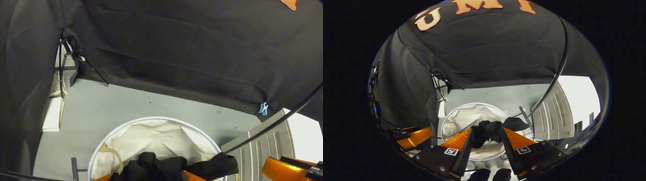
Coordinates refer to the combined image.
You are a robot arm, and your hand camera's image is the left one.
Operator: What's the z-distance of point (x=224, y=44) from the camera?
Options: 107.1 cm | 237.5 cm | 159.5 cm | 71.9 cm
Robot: 71.9 cm
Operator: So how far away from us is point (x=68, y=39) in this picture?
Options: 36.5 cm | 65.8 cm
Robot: 65.8 cm
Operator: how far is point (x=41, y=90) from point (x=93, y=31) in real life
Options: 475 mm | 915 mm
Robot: 475 mm
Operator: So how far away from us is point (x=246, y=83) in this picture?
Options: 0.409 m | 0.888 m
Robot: 0.888 m
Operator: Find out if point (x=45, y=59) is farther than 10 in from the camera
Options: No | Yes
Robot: Yes
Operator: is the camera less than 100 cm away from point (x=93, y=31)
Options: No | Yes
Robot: Yes
